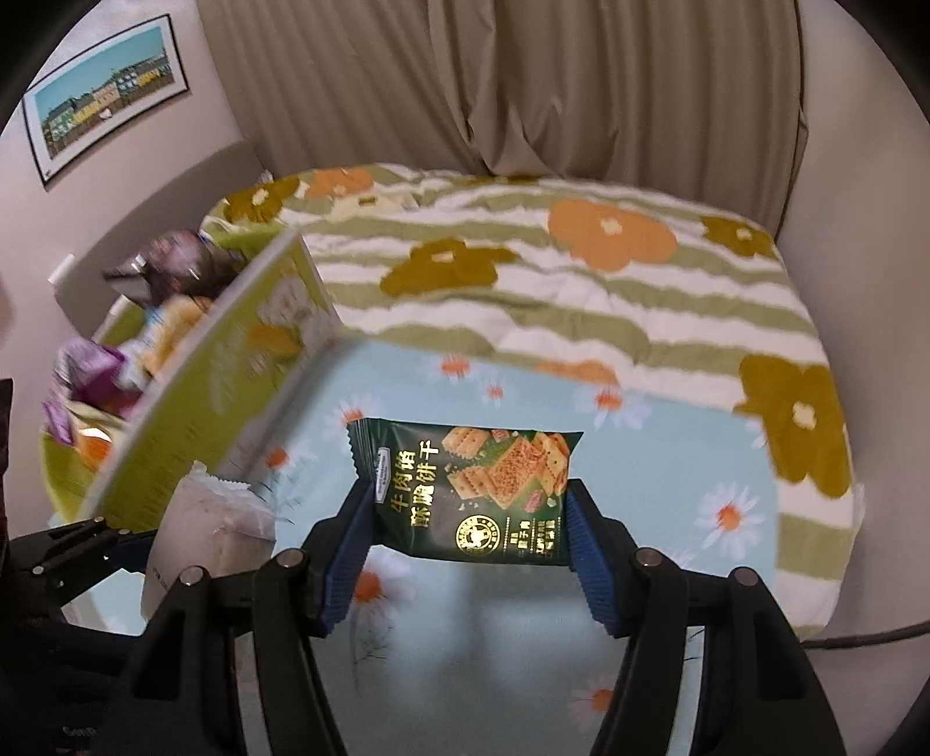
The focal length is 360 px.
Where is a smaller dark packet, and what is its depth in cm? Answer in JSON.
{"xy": [463, 492], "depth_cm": 10.3}
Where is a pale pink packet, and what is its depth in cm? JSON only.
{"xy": [218, 526], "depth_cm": 9.4}
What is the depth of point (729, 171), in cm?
74.0
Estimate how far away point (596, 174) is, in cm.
93.0
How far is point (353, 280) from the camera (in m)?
0.725
